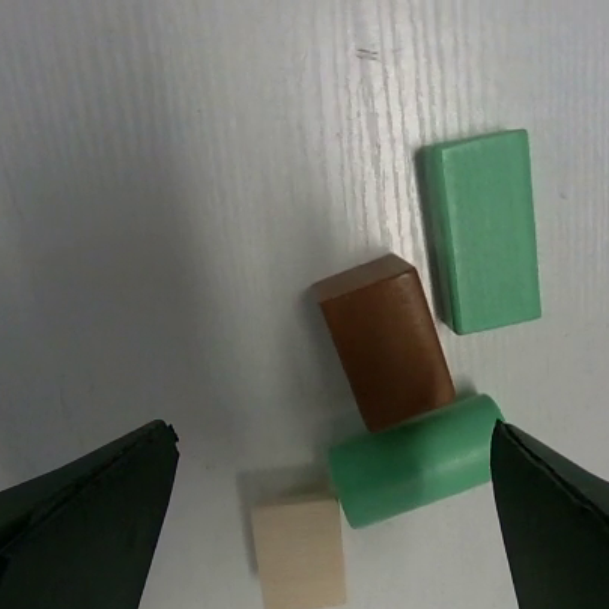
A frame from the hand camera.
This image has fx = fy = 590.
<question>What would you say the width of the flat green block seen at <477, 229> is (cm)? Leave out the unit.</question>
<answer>3.5</answer>
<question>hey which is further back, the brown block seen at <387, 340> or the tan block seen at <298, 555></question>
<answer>tan block</answer>
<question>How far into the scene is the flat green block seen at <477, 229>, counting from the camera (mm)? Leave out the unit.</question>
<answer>181</answer>
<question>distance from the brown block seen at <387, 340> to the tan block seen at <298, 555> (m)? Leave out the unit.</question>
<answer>0.083</answer>
